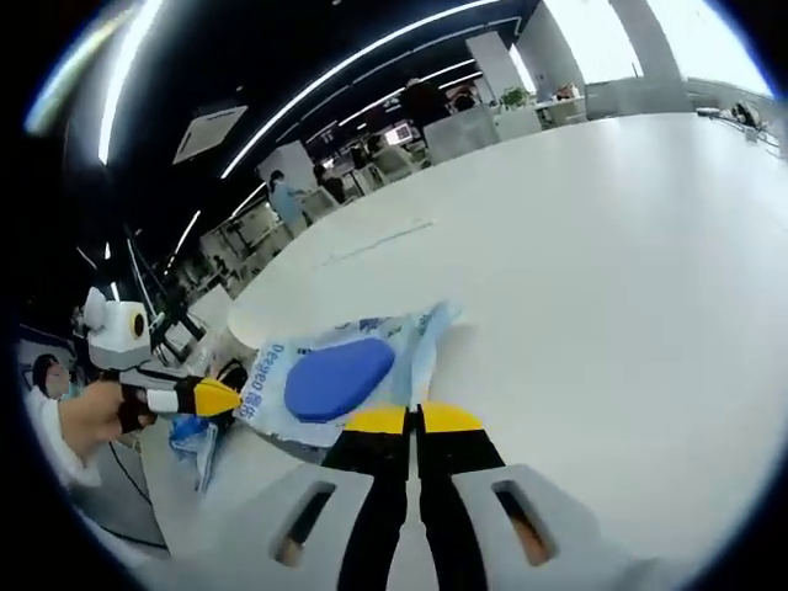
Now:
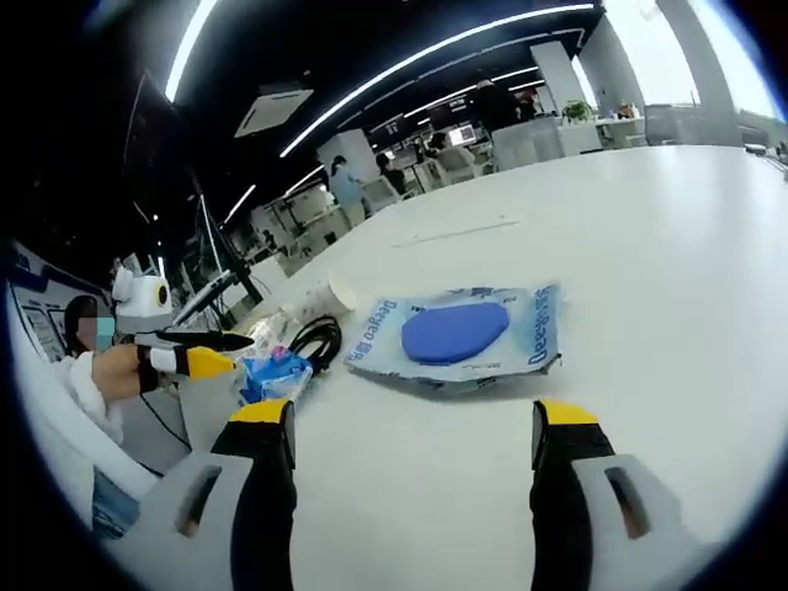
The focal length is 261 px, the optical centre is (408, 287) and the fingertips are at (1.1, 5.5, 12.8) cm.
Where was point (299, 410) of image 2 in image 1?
[210, 469]
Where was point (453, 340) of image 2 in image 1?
[331, 390]
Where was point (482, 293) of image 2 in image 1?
[367, 326]
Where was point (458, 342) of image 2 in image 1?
[336, 393]
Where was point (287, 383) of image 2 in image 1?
[195, 442]
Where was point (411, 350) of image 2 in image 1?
[291, 405]
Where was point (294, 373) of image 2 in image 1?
[200, 432]
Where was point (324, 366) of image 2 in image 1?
[230, 419]
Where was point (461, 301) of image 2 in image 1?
[346, 337]
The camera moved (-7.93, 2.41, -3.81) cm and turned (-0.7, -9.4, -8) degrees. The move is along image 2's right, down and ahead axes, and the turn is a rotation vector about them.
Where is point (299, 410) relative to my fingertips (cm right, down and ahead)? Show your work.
Same point in image 1: (210, 469)
Lens distortion: too large to triangulate
Estimated depth ~ 24.0 cm
Right of the camera ~ -11.7 cm
Down from the camera ~ 13.3 cm
Offset = (right, down, depth) - fingertips = (-11.7, 13.3, 24.0) - (1.1, 5.5, 12.8) = (-12.8, 7.8, 11.2) cm
Between the fingers? no
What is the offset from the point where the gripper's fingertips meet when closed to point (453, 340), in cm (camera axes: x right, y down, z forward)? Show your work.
Same point in image 1: (331, 390)
Lens distortion: too large to triangulate
Estimated depth ~ 21.7 cm
Right of the camera ~ 3.9 cm
Down from the camera ~ 4.6 cm
Offset = (right, down, depth) - fingertips = (3.9, 4.6, 21.7) - (1.1, 5.5, 12.8) = (2.8, -0.9, 8.9) cm
Between the fingers? no
